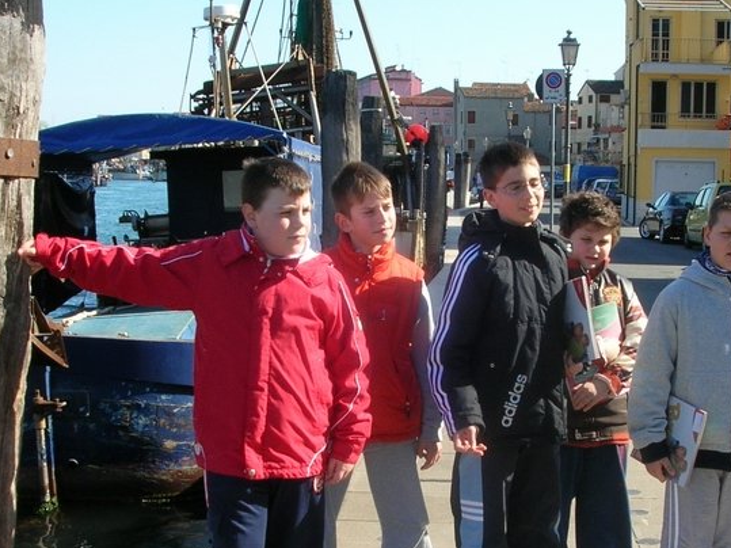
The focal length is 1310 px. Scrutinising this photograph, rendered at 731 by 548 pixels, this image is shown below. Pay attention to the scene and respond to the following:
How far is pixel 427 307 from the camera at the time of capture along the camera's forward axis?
4746 millimetres

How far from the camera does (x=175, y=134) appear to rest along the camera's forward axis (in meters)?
11.4

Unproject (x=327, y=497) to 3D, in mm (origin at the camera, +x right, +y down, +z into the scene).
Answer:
(-131, 773, 4529)

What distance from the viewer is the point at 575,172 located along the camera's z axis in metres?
70.8

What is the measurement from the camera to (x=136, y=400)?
33.2ft

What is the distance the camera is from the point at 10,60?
13.8ft

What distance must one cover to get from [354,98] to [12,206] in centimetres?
952

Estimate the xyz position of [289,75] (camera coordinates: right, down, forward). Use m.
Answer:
(-1.15, -3.03, 20.17)

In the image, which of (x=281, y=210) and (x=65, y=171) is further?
(x=65, y=171)

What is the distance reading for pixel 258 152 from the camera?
13190 millimetres

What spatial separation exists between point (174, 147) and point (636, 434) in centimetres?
823

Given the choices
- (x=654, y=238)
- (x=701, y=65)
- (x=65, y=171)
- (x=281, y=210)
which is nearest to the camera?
(x=281, y=210)

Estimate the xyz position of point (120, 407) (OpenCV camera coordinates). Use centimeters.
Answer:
(-187, 102, 1014)

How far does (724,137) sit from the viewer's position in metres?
54.0

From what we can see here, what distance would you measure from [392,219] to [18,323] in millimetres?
1311

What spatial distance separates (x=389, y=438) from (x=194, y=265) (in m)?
0.98

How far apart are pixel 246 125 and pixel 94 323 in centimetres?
228

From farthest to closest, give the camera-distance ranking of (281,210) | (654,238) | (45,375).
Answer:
(654,238) > (45,375) > (281,210)

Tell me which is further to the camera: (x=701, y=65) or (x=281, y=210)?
(x=701, y=65)

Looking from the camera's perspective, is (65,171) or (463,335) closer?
(463,335)

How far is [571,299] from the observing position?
4.55 meters

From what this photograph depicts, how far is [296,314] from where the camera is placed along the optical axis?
4.16 metres

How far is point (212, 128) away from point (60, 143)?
4.23ft
